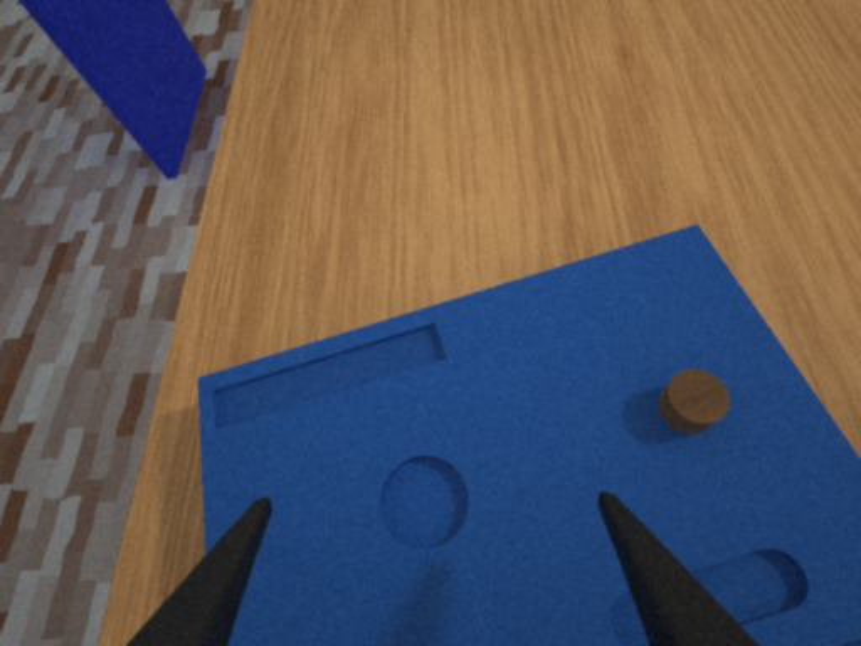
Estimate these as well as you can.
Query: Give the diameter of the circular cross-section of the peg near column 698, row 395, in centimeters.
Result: 2
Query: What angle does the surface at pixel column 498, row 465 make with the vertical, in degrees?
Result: 90
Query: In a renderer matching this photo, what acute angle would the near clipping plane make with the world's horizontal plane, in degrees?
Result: 29
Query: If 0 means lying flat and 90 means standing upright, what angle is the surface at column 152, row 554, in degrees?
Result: 0
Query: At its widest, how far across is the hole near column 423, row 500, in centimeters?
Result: 3
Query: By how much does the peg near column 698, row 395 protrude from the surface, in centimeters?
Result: 1
